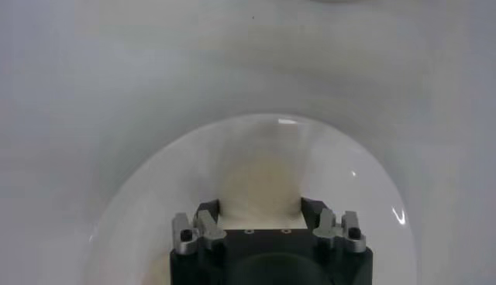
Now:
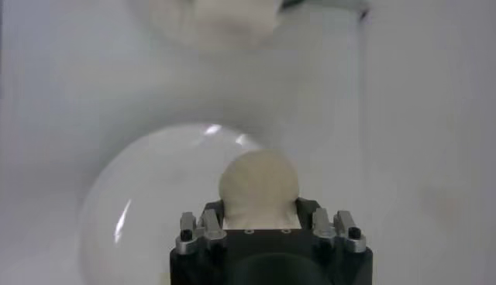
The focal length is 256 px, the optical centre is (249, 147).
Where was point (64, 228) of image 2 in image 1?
[64, 265]
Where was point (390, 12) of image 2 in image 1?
out of view
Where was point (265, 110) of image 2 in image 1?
[383, 96]
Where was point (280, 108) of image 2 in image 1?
[406, 94]
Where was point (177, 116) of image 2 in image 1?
[249, 96]
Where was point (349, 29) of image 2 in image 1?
out of view
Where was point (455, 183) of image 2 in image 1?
out of view
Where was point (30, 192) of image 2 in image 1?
[14, 203]
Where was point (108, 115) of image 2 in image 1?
[143, 87]
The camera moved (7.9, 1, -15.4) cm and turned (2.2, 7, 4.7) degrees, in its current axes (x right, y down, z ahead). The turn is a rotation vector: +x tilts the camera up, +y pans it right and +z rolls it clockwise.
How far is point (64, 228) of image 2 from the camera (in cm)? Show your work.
Match in image 1: (64, 265)
Lens distortion: small
With the camera's turn undone = (64, 265) rotated by (-2.2, -7, -4.7) degrees = (19, 308)
Shift in y = 308 − 228 = 80 px
Pixels from centre = 308 − 147 = 161 px
Depth = (focal length × move down − pixels from centre × move ahead) / shift = (256 × 1 − 161 × (-15.4)) / 80 = (256 − (-2479.4)) / 80 = 2735.4 / 80 = 34.2 cm
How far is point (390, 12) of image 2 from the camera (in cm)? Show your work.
Match in image 1: out of view, so can't triangulate
Depth by eye ≈ 56.3 cm
